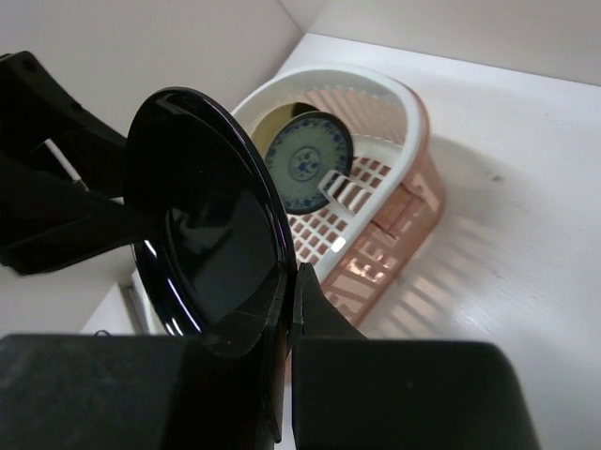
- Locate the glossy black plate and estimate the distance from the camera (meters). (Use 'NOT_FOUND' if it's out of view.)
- x=202, y=216, 0.193 metres
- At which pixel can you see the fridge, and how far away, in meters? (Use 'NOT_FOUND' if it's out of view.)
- NOT_FOUND
